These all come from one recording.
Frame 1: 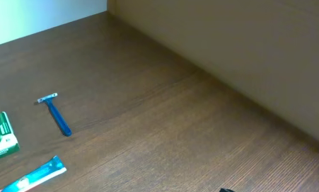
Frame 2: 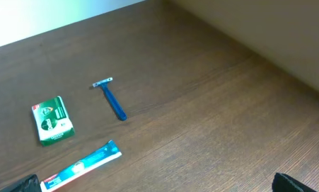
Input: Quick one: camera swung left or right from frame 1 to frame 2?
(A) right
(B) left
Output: B
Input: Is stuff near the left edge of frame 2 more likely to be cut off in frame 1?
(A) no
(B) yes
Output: B
